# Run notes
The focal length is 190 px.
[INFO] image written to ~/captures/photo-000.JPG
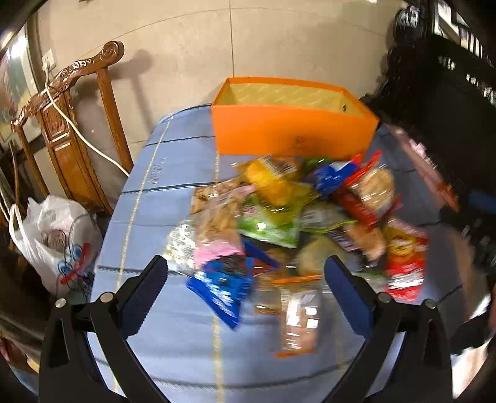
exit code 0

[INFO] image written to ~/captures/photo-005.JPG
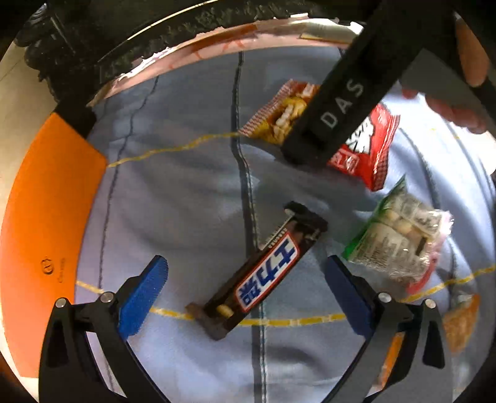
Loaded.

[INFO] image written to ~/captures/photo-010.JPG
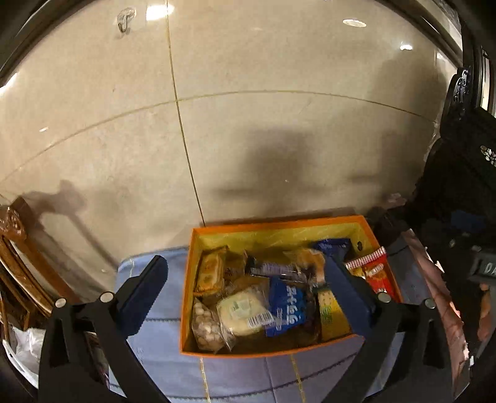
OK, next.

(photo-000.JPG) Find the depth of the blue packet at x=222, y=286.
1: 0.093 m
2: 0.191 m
2
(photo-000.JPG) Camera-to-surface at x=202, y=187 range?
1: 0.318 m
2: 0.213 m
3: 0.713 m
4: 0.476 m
1
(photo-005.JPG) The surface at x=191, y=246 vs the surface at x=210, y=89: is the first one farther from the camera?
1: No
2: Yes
1
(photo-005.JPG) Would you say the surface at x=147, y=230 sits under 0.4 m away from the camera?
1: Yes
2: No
1
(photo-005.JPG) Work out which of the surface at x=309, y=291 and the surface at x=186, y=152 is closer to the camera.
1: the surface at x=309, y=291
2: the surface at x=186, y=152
1
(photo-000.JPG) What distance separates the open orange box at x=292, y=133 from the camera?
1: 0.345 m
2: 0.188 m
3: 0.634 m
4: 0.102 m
1
